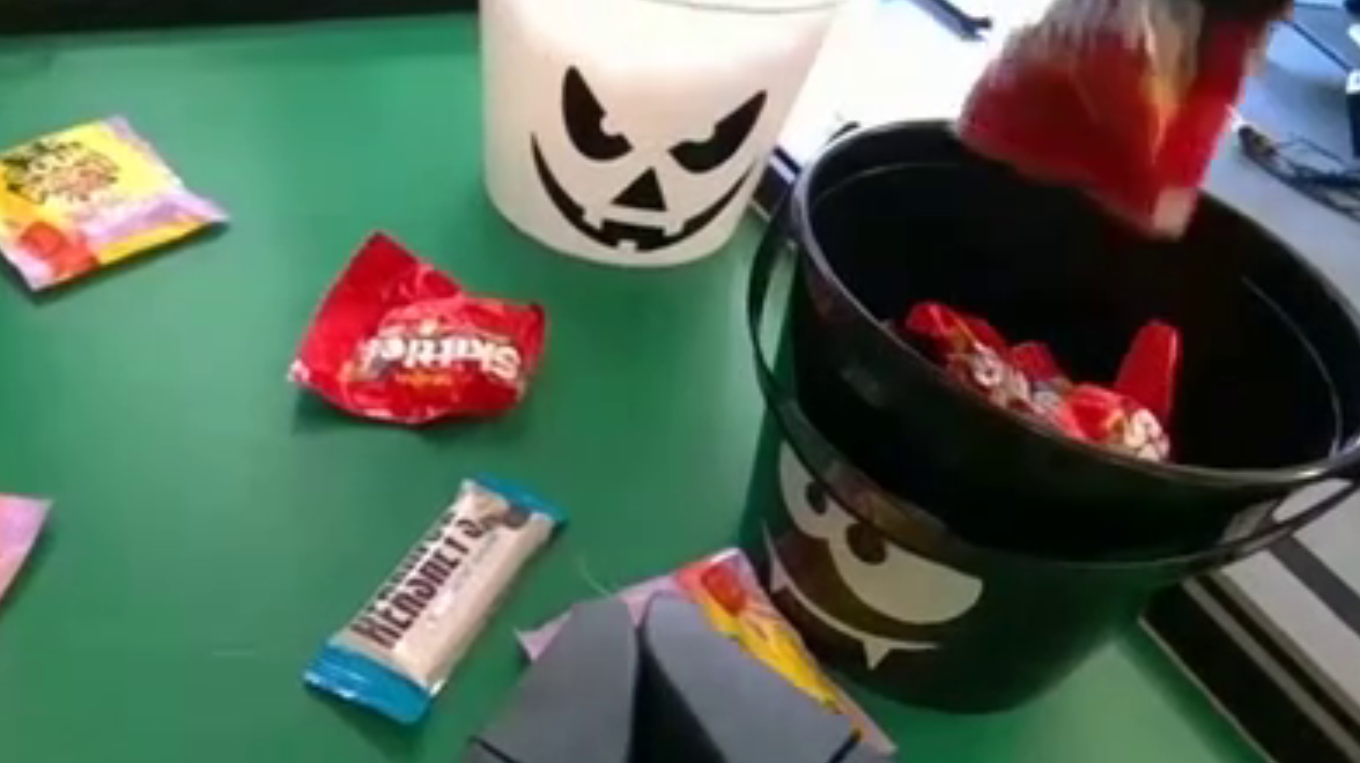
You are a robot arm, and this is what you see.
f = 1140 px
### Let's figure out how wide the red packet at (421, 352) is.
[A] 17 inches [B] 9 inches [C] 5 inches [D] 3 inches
[D]

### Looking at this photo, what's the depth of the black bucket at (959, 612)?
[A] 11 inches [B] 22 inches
[A]

